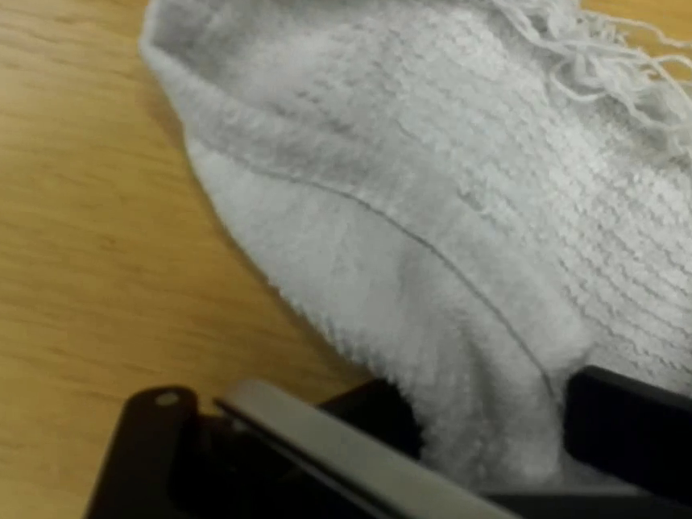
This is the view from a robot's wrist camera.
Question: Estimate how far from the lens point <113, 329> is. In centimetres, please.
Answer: 14.1 cm.

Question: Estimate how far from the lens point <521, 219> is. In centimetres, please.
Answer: 13.4 cm.

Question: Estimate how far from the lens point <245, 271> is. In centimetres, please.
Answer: 14.0 cm.

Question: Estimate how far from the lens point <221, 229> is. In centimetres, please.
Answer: 14.0 cm.

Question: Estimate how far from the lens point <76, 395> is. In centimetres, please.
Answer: 14.1 cm.

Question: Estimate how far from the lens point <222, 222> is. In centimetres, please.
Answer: 14.0 cm.

